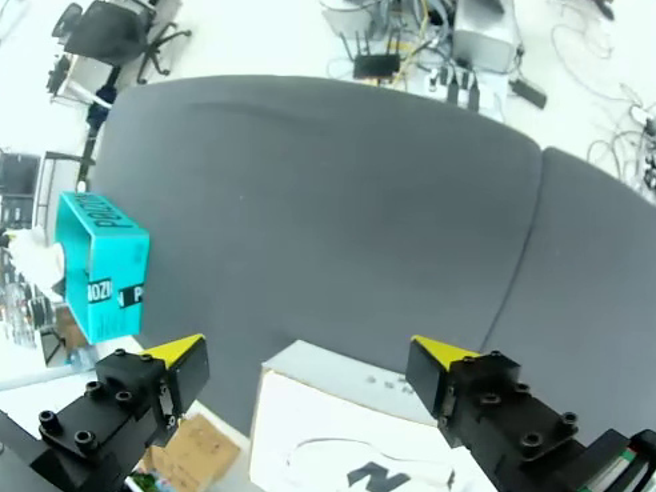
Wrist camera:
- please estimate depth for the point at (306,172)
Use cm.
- 42.1 cm
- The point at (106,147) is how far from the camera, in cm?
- 69.4 cm
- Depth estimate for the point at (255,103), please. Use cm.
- 45.4 cm
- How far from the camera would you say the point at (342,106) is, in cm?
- 39.7 cm
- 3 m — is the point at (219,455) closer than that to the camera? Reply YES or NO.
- YES
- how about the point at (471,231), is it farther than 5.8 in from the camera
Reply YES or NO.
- YES
